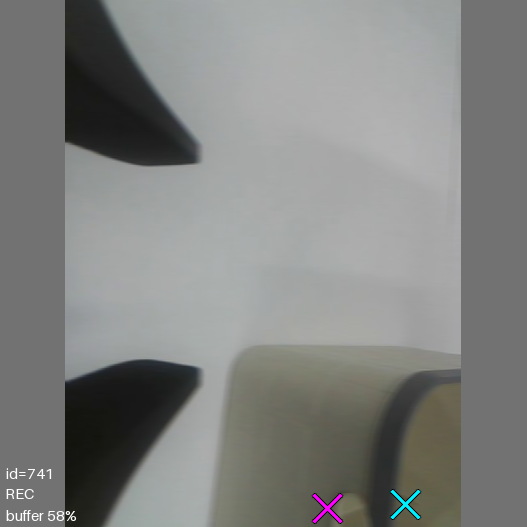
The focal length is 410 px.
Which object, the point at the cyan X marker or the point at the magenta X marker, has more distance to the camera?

point at the cyan X marker

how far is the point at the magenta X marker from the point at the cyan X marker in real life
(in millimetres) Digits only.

277

